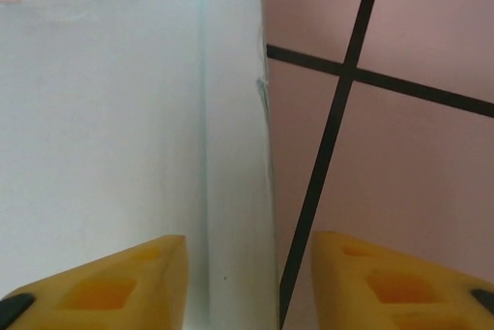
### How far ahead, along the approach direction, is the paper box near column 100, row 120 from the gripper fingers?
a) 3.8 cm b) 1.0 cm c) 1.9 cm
a)

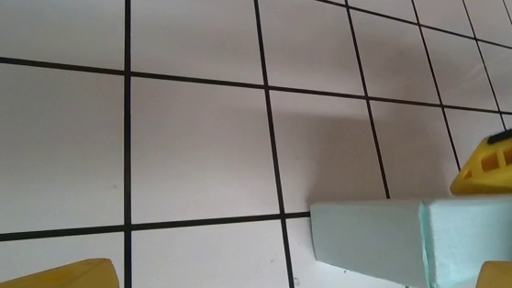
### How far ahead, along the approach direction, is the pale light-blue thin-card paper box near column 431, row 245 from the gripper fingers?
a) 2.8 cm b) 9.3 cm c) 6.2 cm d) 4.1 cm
c)

